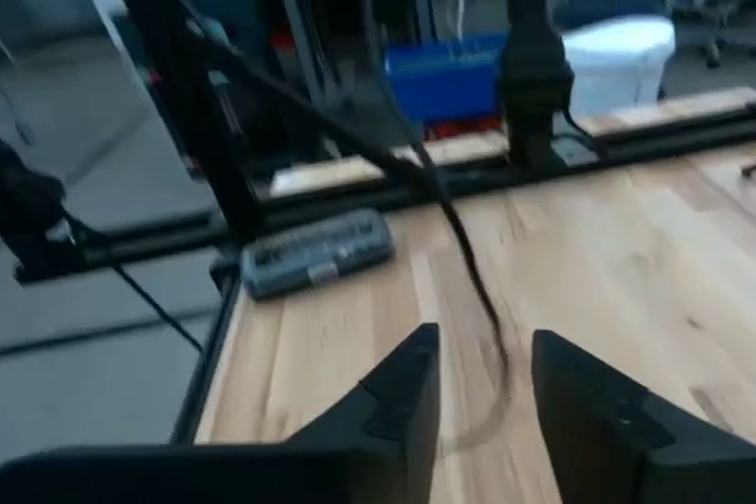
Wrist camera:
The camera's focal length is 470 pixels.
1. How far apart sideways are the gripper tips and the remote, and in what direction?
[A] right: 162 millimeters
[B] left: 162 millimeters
[B] left: 162 millimeters
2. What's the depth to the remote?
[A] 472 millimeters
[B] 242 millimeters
[A] 472 millimeters
